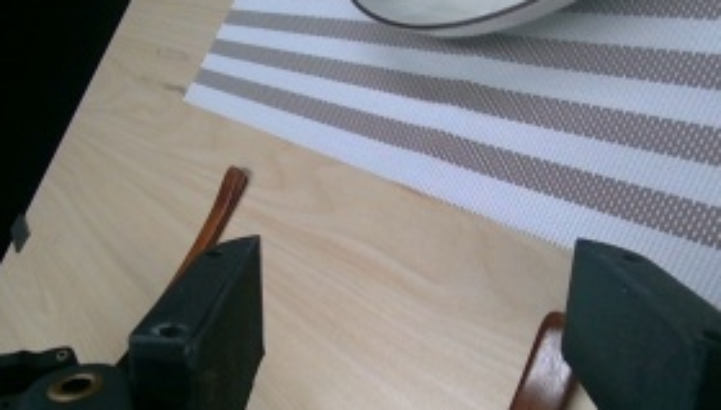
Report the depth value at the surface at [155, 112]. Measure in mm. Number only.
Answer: 418
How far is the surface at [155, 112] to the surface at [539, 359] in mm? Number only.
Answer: 345
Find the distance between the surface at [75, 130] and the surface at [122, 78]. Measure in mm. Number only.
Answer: 79
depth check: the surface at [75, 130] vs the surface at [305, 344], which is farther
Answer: surface at [75, 130]
